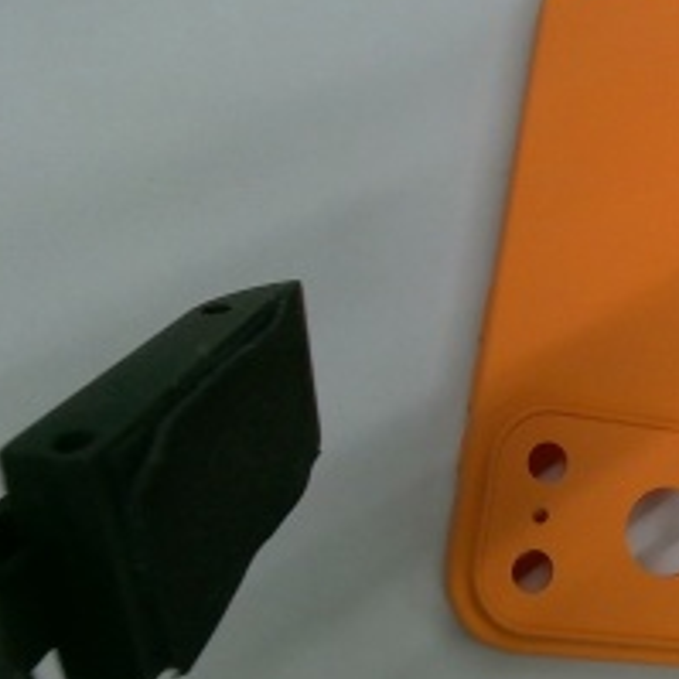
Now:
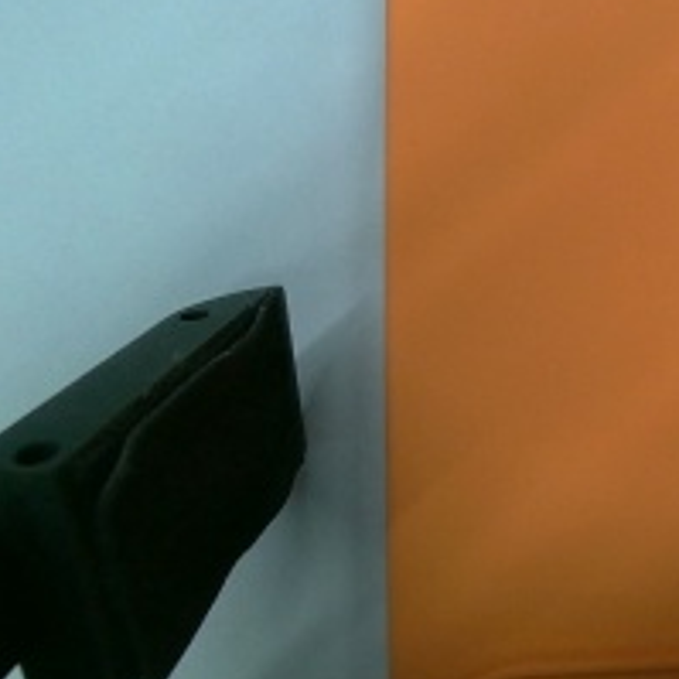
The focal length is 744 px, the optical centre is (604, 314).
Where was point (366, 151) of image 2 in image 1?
[498, 118]
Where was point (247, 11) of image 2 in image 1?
[441, 17]
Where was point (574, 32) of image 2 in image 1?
[638, 87]
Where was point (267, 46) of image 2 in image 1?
[450, 41]
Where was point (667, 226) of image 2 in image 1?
[667, 200]
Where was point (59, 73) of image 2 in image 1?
[317, 17]
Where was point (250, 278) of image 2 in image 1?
[415, 170]
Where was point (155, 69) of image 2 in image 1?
[378, 33]
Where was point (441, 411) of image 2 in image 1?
[532, 264]
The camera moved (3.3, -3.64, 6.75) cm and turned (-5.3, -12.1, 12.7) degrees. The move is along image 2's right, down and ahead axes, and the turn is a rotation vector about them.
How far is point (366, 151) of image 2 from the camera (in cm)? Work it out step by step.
Same point in image 1: (498, 118)
Lens distortion: small
With the camera's turn undone = (498, 118) rotated by (5.3, 12.1, -12.7) degrees = (605, 57)
Parallax in x = 605 − 366 = 239 px
Pixels from centre = 605 − 604 = 1 px
Depth = (focal length × move right − pixels from centre × move ahead) ÷ parallax = (744 × 3.3 − 1 × 6.75) ÷ 239 = (2455.2 − 6.75) ÷ 239 = 2448.45 ÷ 239 = 10.2 cm
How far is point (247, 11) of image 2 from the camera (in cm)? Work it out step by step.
Same point in image 1: (441, 17)
Lens distortion: small
With the camera's turn undone = (441, 17) rotated by (5.3, 12.1, -12.7) degrees = (527, -27)
Parallax in x = 527 − 247 = 280 px
Pixels from centre = 527 − 604 = -77 px
Depth = (focal length × move right − pixels from centre × move ahead) ÷ parallax = (744 × 3.3 − (-77) × 6.75) ÷ 280 = (2455.2 − (-519.75)) ÷ 280 = 2974.95 ÷ 280 = 10.6 cm
